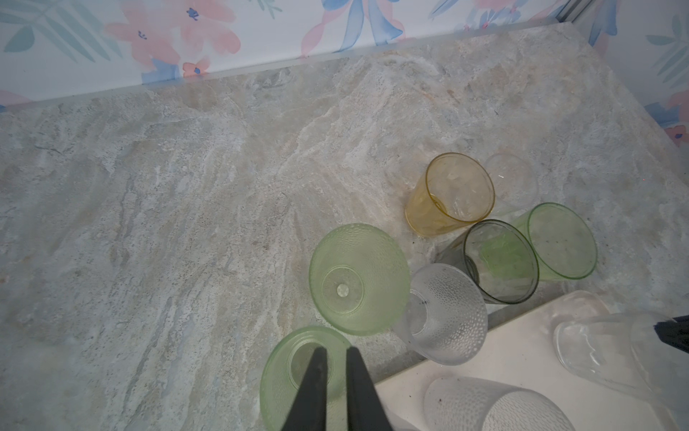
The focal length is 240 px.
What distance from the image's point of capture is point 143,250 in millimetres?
261

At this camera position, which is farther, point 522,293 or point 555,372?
point 555,372

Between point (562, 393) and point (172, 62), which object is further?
point (172, 62)

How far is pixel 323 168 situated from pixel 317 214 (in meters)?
0.061

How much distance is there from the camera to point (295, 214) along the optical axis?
0.969 feet

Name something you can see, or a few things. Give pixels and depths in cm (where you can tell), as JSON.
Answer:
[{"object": "amber tumbler", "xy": [447, 194]}, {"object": "pale green tumbler", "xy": [279, 392]}, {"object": "worktop", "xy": [149, 223], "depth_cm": 27.0}]

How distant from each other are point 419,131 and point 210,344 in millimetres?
366

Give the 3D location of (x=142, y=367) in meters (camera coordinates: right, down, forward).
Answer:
(-0.185, 0.129, 0.227)

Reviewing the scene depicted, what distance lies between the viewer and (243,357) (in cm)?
24.0

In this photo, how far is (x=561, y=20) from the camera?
54.2cm

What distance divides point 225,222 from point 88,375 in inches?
6.82

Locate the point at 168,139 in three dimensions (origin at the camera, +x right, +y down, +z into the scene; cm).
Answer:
(-21.7, -9.6, 30.7)

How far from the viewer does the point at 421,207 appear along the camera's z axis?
257 millimetres

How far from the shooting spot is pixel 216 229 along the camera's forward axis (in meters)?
0.278

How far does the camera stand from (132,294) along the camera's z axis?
246 millimetres

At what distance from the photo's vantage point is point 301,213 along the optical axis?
11.69 inches

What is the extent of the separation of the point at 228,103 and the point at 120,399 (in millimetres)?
328
